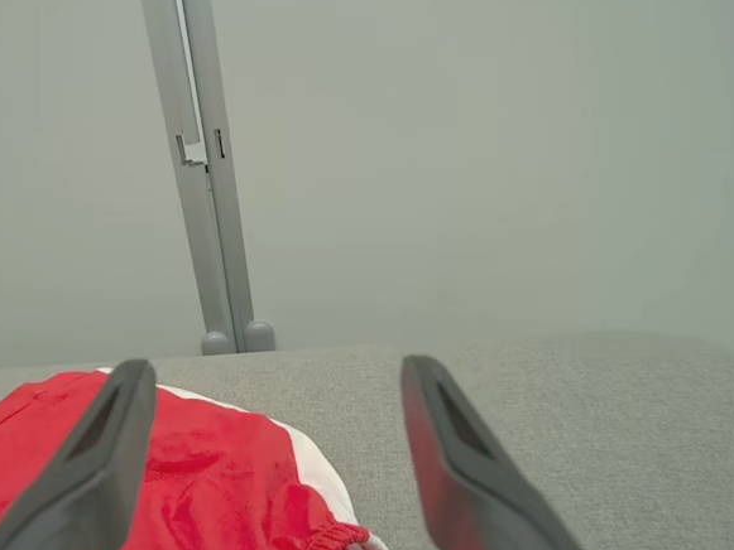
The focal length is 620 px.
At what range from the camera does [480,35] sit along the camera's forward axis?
2.385ft

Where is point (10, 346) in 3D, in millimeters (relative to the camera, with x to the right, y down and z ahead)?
(-483, 96, 780)

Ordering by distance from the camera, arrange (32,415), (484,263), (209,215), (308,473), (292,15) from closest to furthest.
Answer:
(308,473) → (32,415) → (292,15) → (209,215) → (484,263)

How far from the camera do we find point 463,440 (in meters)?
0.093

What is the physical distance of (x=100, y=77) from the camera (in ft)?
2.231

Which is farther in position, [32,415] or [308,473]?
[32,415]

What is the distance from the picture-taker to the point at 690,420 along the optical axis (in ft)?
1.303

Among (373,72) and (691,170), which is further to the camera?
(691,170)

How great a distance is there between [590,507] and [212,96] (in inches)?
22.91

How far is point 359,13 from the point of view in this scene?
70.4 cm

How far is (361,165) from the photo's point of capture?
76.3 centimetres

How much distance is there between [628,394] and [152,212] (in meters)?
0.552

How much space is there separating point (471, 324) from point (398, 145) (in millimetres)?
258

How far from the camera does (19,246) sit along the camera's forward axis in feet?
2.413

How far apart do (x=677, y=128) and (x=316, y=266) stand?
17.35 inches

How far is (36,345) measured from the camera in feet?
2.573

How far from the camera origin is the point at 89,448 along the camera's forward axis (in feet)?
0.266

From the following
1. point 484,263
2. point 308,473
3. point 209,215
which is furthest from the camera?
point 484,263

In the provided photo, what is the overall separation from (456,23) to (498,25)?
4.5 cm

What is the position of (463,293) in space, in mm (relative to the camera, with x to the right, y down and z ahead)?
(122, 26, 836)

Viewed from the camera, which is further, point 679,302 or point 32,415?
point 679,302

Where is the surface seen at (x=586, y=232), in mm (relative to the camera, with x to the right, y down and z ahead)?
(264, -49, 824)

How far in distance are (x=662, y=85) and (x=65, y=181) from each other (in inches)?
27.26
